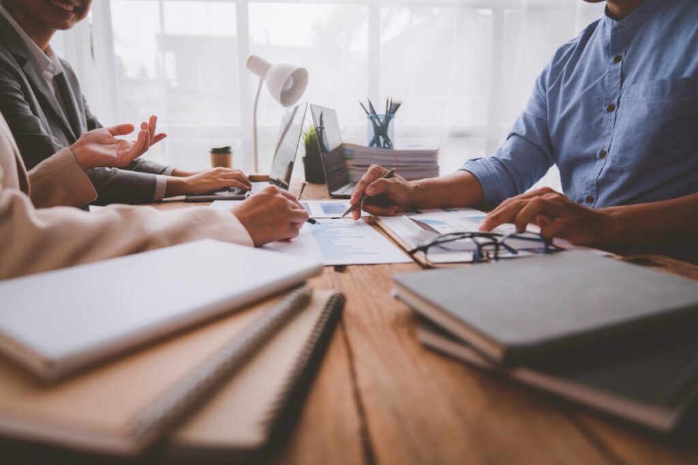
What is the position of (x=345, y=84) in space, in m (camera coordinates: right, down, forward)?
(-0.02, -0.95, 2.72)

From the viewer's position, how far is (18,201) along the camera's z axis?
46cm

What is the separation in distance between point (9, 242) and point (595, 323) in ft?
1.87

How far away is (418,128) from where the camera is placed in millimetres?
2875

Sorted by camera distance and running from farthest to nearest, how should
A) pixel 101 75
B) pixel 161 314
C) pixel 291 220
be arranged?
1. pixel 101 75
2. pixel 291 220
3. pixel 161 314

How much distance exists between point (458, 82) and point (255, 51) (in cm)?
132

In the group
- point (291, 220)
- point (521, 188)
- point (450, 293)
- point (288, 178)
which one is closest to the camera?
point (450, 293)

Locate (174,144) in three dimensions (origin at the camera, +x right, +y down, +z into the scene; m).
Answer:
(-1.09, -0.55, 2.66)

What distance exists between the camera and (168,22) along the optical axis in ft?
8.27

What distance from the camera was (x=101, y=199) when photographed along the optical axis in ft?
4.69

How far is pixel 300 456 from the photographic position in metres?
0.26

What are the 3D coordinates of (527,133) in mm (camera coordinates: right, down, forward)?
(580, -324, 1378)

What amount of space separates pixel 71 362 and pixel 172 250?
253 millimetres

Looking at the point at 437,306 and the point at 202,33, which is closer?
the point at 437,306

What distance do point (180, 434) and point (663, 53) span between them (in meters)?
1.40

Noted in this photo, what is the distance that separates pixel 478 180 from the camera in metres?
1.22

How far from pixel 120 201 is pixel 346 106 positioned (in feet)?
5.57

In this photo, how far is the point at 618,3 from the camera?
1176 millimetres

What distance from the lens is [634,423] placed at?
28cm

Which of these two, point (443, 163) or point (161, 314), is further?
point (443, 163)

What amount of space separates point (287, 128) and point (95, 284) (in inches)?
58.1

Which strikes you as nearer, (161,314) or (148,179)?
(161,314)

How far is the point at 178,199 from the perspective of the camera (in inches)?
55.3
